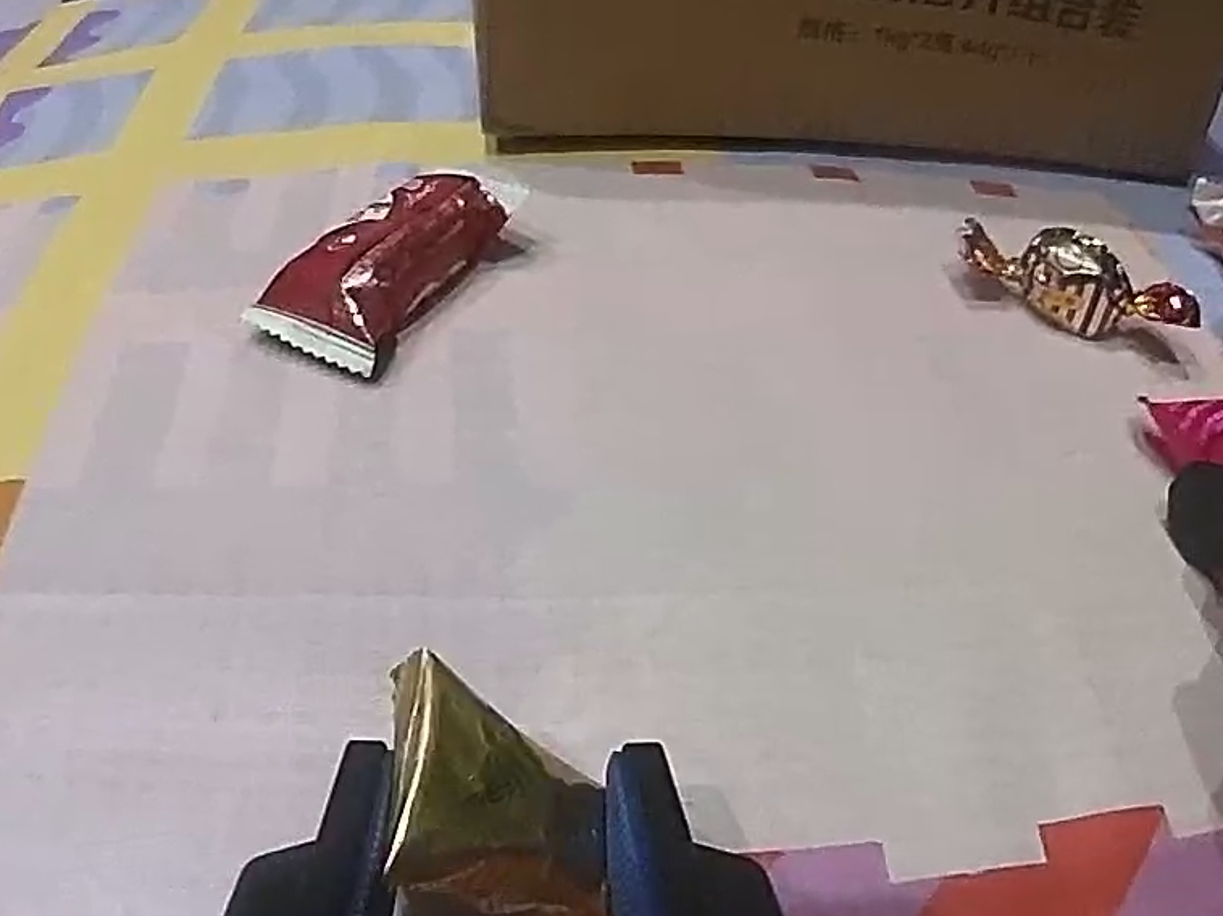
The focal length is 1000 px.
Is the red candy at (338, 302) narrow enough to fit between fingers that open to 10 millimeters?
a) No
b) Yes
a)
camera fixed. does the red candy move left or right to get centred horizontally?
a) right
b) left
a)
